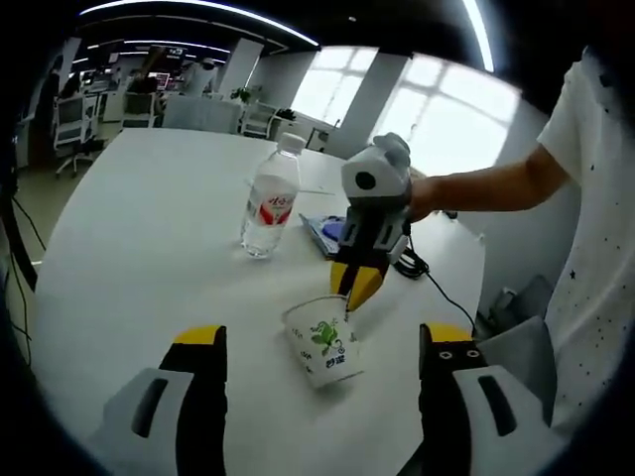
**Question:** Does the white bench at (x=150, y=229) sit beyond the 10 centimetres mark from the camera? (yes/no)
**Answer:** Yes

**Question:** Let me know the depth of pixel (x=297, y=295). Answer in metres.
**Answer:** Roughly 0.269 metres

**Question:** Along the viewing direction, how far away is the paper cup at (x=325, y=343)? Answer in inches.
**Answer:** Roughly 6.5 inches

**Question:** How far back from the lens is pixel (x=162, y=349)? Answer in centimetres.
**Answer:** Roughly 12.9 centimetres

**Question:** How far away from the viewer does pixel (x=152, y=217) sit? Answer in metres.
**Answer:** Roughly 0.251 metres

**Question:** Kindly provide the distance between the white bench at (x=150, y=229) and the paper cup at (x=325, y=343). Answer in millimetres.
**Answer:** Roughly 287 millimetres

